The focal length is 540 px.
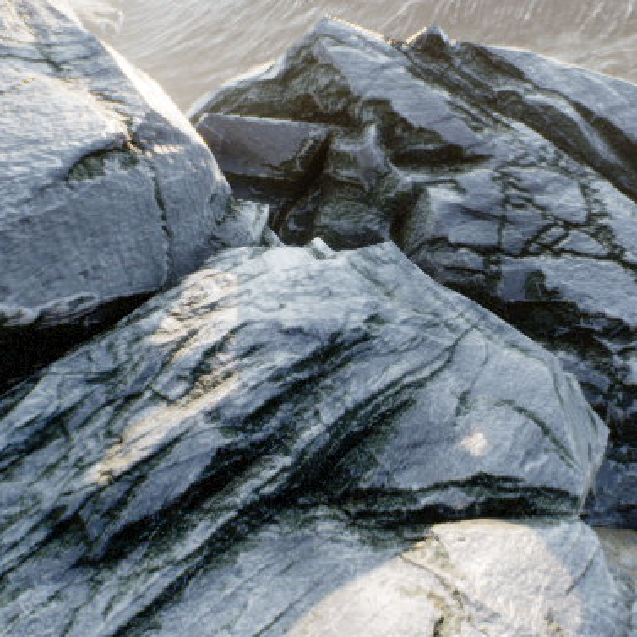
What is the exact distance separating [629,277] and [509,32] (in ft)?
237

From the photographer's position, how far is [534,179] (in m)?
10.1

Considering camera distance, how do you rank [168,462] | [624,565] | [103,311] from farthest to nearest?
[624,565]
[103,311]
[168,462]

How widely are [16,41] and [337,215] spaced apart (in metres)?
6.09

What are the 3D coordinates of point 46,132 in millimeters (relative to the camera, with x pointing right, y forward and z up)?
(-3188, 6629, 2242)

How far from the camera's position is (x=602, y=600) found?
400 cm

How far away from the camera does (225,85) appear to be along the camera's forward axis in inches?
588

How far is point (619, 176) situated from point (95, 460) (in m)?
11.4

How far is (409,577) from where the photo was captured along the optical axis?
4.33 m

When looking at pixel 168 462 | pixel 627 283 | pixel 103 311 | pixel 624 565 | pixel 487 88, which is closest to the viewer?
pixel 168 462

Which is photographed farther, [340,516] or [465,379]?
[465,379]

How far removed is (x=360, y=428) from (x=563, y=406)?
219 cm

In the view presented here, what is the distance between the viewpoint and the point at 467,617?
13.1ft

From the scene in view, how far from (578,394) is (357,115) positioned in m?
7.46

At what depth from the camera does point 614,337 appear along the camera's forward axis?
26.8 feet

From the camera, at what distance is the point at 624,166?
442 inches

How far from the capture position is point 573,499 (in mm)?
4798

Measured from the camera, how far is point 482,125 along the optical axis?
35.5 feet

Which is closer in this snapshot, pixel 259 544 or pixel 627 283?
pixel 259 544

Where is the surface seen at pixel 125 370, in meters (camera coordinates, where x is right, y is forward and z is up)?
(-1.92, 5.90, -0.49)

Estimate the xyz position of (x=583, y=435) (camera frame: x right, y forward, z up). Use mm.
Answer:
(2911, 5789, -1257)

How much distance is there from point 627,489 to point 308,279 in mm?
5684

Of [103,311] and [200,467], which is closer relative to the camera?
[200,467]
